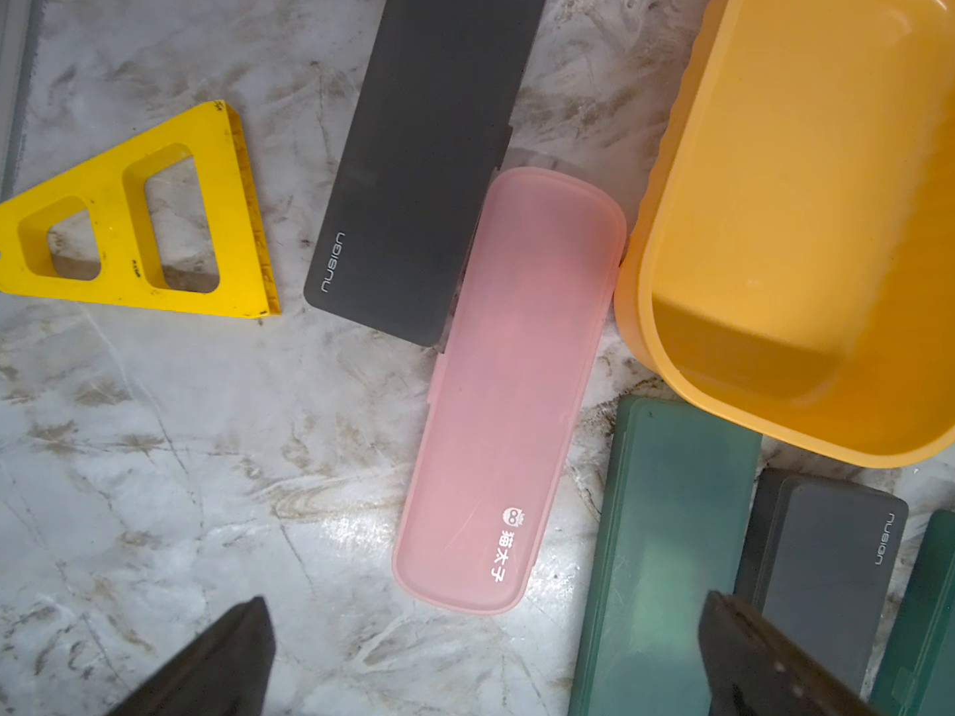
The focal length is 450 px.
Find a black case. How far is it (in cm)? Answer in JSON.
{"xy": [429, 141], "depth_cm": 20.7}
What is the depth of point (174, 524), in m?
0.24
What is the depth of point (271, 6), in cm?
22.0
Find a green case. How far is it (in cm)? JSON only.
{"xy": [663, 562], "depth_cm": 23.3}
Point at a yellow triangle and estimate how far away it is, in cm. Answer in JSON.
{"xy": [146, 218], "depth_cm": 22.1}
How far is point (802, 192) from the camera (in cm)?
24.0
